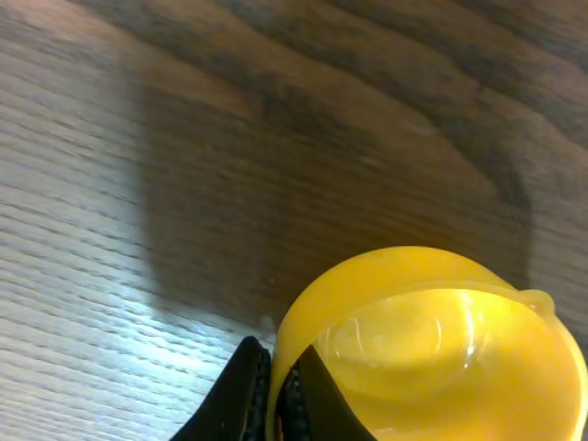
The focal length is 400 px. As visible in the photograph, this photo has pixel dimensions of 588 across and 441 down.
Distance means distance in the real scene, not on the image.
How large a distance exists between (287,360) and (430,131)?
6.0 cm

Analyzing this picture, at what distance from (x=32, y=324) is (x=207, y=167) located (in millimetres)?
64

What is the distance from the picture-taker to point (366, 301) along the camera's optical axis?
0.090 meters

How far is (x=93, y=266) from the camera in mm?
97

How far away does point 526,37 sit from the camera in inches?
3.40

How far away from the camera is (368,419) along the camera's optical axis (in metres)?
0.106

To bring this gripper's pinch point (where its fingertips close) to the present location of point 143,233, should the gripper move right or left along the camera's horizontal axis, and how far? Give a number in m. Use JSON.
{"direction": "left", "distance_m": 0.032}

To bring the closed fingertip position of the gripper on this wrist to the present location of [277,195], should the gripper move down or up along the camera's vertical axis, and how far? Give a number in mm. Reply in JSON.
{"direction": "up", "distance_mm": 40}

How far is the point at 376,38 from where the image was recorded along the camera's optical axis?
8.5 cm

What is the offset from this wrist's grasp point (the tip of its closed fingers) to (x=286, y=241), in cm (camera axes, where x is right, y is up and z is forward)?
(0.3, 2.9, 0.3)

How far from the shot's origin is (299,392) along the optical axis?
0.069 metres

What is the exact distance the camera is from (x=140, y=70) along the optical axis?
8.4 cm

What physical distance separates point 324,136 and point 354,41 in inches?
0.82

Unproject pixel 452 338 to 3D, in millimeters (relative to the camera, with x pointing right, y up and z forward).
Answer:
(40, -30, 101)

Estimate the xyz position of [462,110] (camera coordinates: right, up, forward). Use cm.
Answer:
(3.8, 2.5, 9.1)

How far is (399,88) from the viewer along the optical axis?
8.8cm

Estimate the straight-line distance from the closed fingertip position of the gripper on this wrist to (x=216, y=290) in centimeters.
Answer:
2.3

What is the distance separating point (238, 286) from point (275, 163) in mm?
33

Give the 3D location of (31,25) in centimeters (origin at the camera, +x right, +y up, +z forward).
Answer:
(-5.5, 4.1, 8.0)

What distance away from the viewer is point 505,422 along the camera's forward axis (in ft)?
0.329

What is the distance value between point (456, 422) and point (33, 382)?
4.54 inches
